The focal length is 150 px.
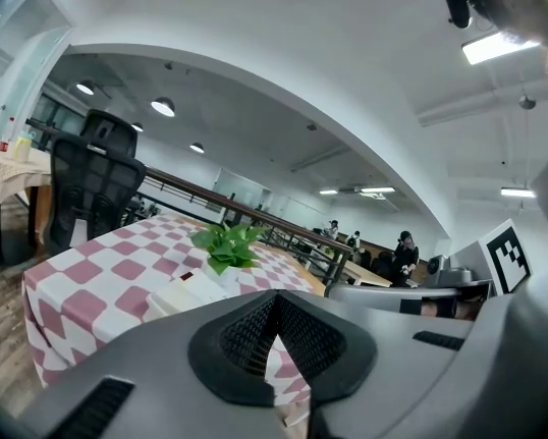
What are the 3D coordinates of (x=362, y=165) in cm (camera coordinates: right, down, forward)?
(246.7, -150.1, 381.3)

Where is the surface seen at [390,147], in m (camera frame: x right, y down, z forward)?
(1.504, -0.923, 1.582)

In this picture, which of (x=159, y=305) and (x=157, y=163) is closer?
(x=159, y=305)

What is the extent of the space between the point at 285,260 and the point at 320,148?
3.82 m

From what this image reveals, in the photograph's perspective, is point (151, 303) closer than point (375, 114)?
Yes

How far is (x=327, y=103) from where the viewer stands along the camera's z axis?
1287mm

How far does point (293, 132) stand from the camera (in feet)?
12.05

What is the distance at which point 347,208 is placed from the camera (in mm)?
5917

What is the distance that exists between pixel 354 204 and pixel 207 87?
6.19 m

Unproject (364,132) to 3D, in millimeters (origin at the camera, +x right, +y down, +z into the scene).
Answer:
(1013, -968, 1436)

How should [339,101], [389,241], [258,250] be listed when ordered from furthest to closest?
1. [389,241]
2. [339,101]
3. [258,250]

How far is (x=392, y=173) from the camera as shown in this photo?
167.6cm

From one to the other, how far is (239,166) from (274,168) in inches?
51.00

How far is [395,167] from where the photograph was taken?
1.61 meters

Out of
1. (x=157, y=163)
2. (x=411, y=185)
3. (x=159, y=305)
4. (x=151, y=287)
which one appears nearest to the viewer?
(x=159, y=305)

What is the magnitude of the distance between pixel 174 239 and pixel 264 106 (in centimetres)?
360.8

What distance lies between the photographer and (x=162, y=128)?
4.34 metres

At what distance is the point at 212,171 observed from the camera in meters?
5.43

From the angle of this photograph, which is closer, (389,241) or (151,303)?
(151,303)

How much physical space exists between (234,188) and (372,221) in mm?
5197

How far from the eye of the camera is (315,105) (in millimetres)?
1245

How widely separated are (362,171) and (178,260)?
495.0 centimetres

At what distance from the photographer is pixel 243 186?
5763 millimetres
